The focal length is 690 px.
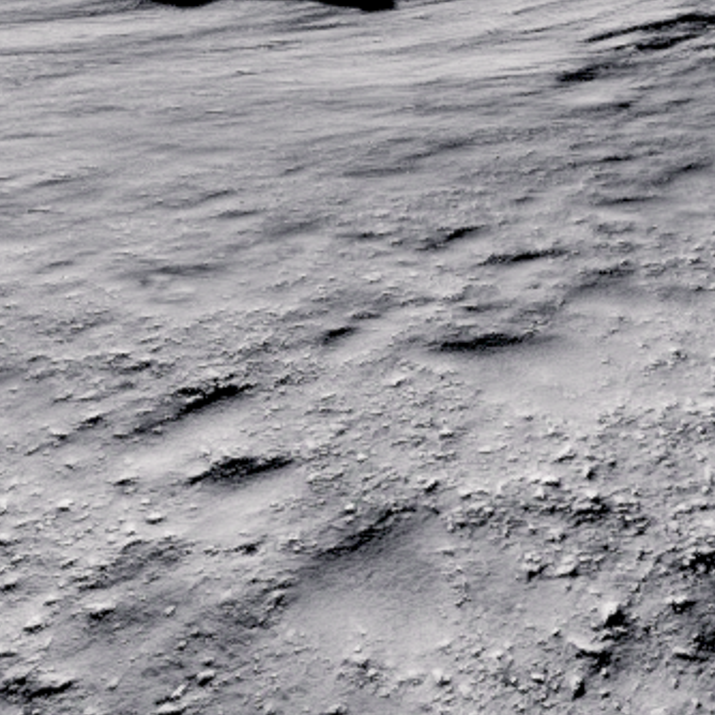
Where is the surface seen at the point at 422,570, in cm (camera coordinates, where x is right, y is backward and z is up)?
(40, -389, -121)

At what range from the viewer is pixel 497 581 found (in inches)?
148

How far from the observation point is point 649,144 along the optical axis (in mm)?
10756

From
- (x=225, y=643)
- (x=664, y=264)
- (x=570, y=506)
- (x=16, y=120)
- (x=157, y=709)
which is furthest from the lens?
(x=16, y=120)

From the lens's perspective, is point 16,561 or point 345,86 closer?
point 16,561

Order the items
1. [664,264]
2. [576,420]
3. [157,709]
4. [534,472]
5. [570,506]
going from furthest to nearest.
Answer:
[664,264]
[576,420]
[534,472]
[570,506]
[157,709]

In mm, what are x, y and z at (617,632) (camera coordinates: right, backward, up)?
(1355, -3366, -1428)

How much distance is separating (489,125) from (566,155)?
259 centimetres

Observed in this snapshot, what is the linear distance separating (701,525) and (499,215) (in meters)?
5.81

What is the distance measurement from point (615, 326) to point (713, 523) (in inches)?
102

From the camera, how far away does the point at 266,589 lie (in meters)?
3.94

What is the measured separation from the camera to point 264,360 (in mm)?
6242

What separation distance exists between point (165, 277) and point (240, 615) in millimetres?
5166

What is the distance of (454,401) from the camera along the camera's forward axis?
17.5ft

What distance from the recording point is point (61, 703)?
3.55 meters

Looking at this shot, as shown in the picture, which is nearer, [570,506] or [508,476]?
[570,506]

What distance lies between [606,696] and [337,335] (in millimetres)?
4110

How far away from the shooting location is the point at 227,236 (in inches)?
364

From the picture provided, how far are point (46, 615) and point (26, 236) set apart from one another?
281 inches

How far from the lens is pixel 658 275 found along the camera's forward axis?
6894 mm

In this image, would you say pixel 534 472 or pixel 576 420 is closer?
pixel 534 472

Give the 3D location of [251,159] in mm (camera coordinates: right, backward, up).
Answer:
(-1723, -12435, 3445)

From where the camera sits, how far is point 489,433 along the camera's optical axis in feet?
16.1
